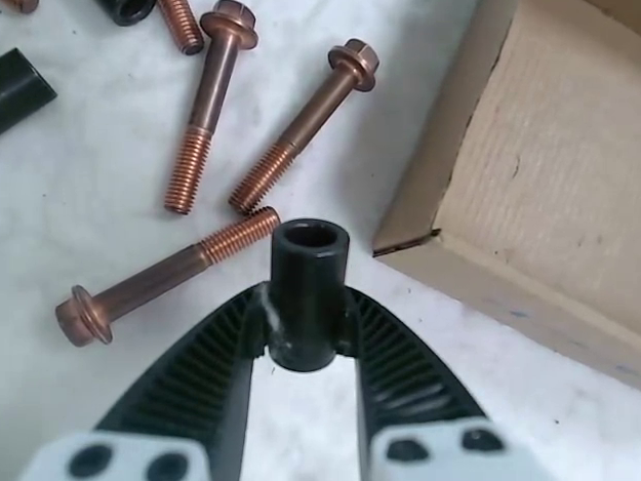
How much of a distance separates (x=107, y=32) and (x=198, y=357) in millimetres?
143

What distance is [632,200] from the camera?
21.7 centimetres

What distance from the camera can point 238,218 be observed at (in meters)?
0.19

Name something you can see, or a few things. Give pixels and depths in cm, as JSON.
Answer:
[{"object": "upright black sleeve", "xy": [309, 261], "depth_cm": 11.6}, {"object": "empty cardboard box", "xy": [547, 178], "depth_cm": 21.1}]

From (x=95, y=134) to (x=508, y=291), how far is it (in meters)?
0.16

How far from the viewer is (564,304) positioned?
0.483 ft

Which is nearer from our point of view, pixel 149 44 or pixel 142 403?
pixel 142 403

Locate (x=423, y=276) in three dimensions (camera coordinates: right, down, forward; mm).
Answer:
(42, 15, 190)

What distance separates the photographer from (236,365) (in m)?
0.10

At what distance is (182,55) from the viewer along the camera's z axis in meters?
0.19

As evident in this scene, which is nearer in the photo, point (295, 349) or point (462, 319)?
point (295, 349)

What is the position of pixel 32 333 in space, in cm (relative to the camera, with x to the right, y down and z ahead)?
(-10.0, 3.2, 16.3)

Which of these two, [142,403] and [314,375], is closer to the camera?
[142,403]

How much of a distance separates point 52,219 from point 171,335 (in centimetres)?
5.9

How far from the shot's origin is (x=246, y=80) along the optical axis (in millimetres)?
190

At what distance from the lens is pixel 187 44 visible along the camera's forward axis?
182 mm

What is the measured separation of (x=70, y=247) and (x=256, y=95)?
0.300 ft

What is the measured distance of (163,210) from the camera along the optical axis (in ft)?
0.59
